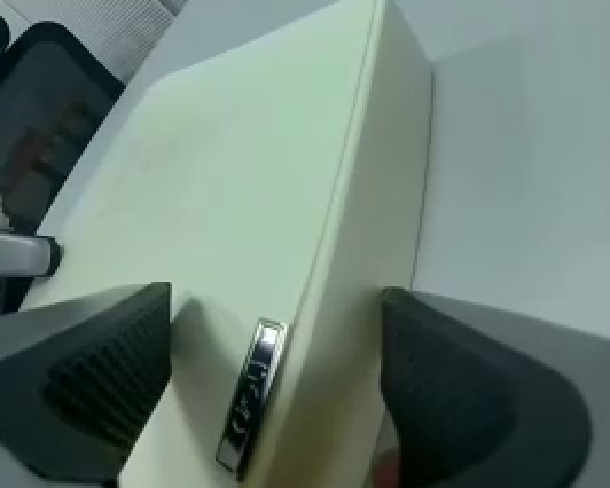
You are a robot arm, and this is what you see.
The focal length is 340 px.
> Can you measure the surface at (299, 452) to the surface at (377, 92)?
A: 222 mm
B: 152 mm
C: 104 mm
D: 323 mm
C
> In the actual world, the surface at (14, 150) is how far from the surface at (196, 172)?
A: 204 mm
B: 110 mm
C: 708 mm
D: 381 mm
C
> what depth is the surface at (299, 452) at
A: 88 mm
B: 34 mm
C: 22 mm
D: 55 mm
A
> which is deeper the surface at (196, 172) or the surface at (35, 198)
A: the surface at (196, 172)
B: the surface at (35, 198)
B
